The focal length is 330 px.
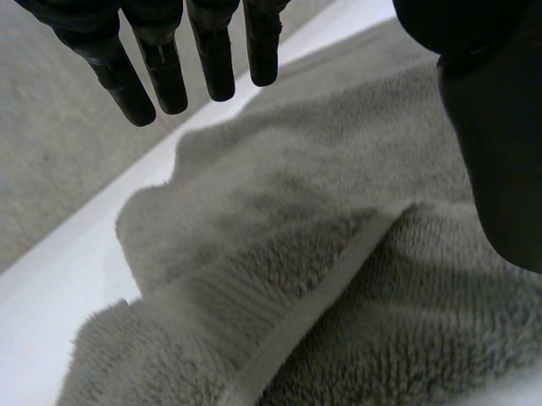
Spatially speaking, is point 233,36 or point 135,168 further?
point 233,36

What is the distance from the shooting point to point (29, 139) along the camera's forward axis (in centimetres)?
54.0

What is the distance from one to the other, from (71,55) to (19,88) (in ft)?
0.321

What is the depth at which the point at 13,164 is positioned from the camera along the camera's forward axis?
53.4cm

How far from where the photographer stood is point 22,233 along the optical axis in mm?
556

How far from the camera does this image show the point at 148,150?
0.649 meters

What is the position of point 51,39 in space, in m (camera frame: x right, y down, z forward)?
(-0.358, -0.271, 0.534)

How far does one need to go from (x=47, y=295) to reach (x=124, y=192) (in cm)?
19.7

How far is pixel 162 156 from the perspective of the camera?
579mm

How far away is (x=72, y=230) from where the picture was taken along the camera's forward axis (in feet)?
1.728

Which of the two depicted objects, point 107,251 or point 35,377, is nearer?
point 35,377

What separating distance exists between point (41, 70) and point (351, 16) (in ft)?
1.894

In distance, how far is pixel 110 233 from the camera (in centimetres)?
43.4

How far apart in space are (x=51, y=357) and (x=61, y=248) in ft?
0.796

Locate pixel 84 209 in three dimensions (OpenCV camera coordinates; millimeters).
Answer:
(-330, 6, 581)

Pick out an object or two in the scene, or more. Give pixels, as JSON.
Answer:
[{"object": "towel", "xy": [339, 169]}]

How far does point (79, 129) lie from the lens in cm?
57.8

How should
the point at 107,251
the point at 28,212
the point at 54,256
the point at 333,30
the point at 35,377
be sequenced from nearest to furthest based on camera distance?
the point at 35,377
the point at 107,251
the point at 54,256
the point at 28,212
the point at 333,30
